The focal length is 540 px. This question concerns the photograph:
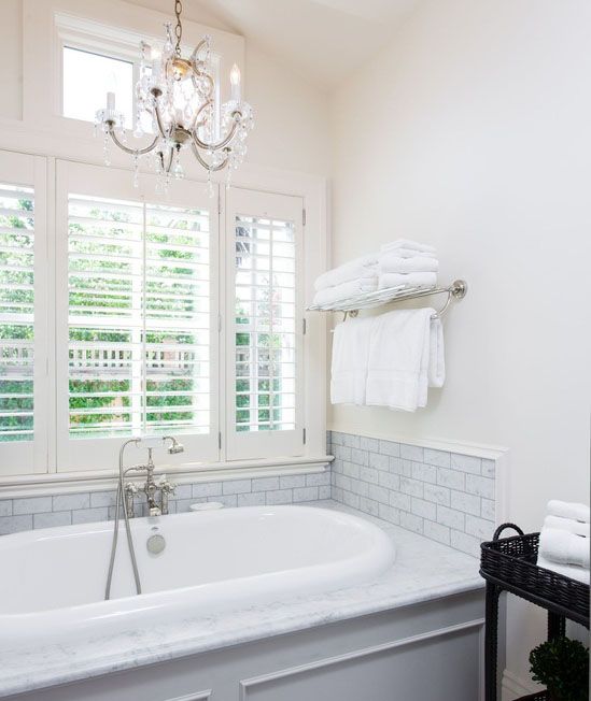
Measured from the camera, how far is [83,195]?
247 cm

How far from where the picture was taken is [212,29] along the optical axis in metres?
2.75

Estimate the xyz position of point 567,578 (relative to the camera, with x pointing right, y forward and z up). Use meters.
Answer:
(0.66, 1.30, -0.55)

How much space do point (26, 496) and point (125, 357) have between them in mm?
728

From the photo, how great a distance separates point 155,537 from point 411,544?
1077mm

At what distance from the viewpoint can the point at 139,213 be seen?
2.55 metres

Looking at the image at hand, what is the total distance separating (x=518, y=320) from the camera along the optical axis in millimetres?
1871

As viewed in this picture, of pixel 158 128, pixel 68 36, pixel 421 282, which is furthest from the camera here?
pixel 68 36

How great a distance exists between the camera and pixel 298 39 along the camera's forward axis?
274cm

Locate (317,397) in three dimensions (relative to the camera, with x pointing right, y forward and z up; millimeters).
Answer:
(119, 2977, -259)

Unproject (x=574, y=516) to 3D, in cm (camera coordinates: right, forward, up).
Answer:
(74, 143, -44)

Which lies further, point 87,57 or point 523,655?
point 87,57

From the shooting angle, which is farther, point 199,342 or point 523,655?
point 199,342

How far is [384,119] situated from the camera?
2615mm

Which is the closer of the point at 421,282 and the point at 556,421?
the point at 556,421

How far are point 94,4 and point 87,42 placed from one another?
0.17m

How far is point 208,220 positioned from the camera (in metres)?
2.72

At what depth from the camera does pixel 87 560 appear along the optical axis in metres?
2.20

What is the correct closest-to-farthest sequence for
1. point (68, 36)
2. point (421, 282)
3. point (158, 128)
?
point (158, 128)
point (421, 282)
point (68, 36)

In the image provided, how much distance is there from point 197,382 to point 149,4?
1.86 m

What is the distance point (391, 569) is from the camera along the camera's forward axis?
6.29 ft

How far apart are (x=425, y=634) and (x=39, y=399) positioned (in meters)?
1.81

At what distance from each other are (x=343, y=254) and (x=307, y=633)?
1.94 m
